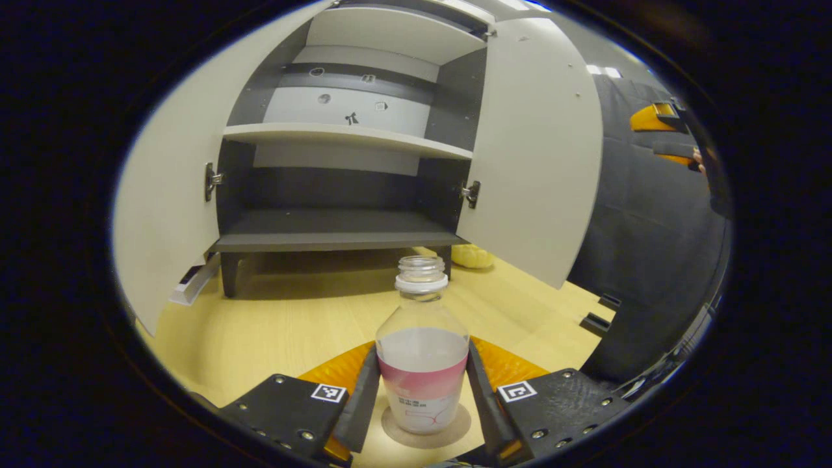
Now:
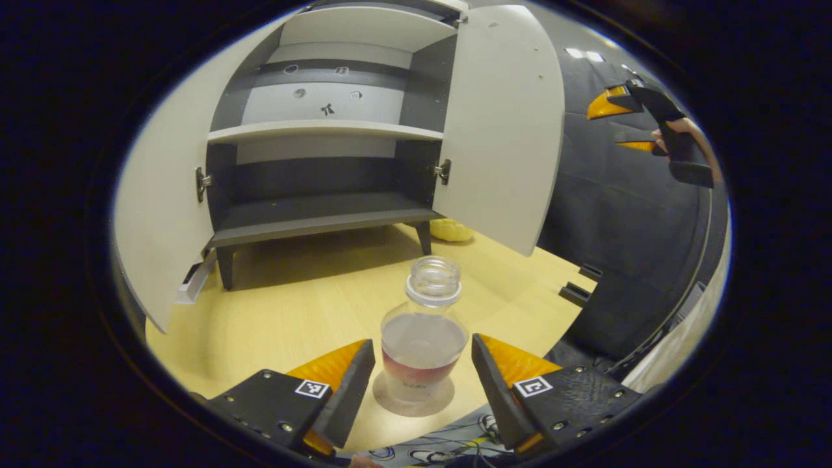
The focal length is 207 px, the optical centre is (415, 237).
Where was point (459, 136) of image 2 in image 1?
[489, 155]
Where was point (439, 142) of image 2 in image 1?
[468, 161]
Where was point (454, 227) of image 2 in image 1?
[474, 253]
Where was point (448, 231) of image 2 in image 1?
[467, 256]
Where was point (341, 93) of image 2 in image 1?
[366, 103]
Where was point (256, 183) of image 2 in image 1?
[271, 189]
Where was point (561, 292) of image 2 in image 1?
[582, 323]
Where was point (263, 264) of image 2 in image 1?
[270, 275]
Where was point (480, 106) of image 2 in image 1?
[512, 125]
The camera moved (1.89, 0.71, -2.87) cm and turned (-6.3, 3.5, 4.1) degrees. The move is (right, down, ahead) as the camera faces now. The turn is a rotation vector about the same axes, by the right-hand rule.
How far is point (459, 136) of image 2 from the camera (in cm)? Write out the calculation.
In image 1: (489, 155)
Lens distortion: too large to triangulate
Estimated depth ≈ 36.8 cm
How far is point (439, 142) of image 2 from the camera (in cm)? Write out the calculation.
In image 1: (468, 161)
Lens distortion: too large to triangulate
Estimated depth ≈ 42.7 cm
